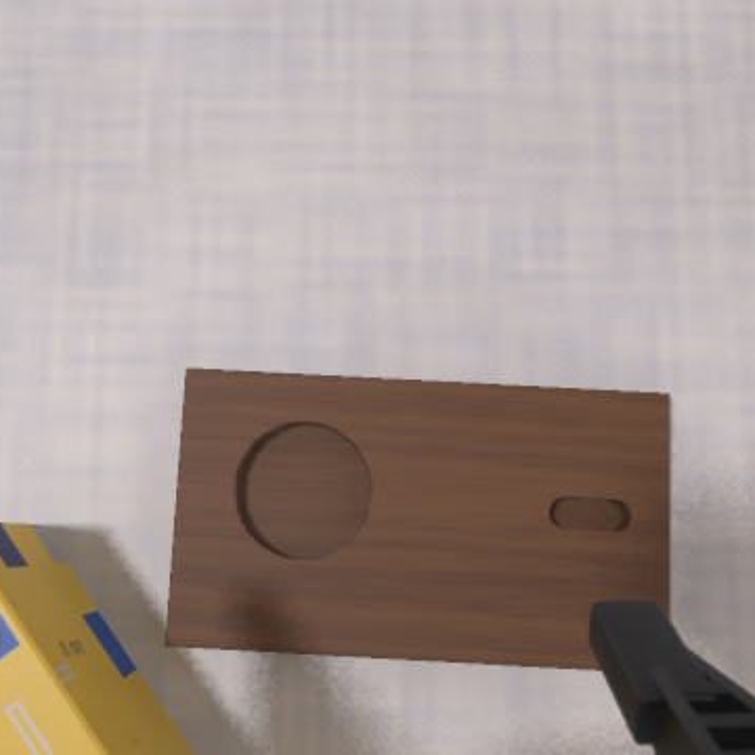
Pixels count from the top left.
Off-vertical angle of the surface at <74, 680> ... 0°
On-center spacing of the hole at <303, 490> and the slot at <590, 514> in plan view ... 7 centimetres
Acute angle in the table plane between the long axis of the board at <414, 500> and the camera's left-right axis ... 3°
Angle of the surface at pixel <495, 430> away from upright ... 90°
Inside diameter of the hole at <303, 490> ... 3 centimetres
